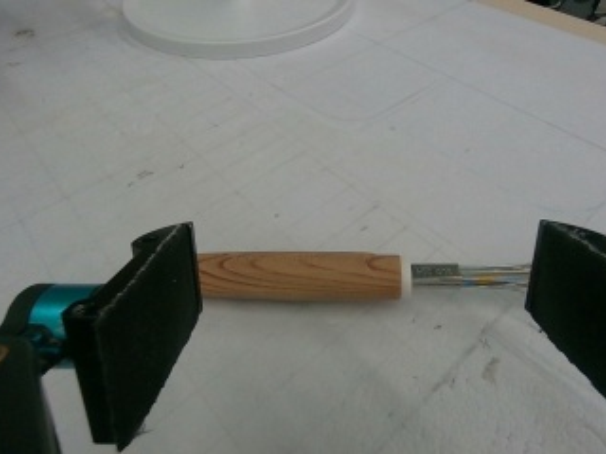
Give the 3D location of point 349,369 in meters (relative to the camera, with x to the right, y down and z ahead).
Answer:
(0.017, 0.052, 0.150)

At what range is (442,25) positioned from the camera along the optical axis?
34.2 cm

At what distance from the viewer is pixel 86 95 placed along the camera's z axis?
0.943ft

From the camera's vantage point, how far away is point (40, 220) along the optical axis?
0.21 meters

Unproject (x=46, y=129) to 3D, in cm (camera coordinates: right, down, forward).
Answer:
(-16.0, -6.1, 26.1)

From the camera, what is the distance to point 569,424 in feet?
0.44

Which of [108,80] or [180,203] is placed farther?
[108,80]

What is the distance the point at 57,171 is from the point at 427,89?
23.3 centimetres

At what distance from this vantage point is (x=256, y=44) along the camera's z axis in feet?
1.02

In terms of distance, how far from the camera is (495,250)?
183mm

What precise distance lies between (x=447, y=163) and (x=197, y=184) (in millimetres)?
136

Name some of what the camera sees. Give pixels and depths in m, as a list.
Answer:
- whisk [317,275]: 0.159 m

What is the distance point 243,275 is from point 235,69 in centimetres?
19.7

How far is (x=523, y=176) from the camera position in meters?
0.21

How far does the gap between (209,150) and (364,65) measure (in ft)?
0.45

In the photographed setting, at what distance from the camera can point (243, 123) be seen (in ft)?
0.84

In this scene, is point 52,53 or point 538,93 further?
point 52,53

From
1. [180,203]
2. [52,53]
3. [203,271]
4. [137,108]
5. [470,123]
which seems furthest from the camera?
[52,53]
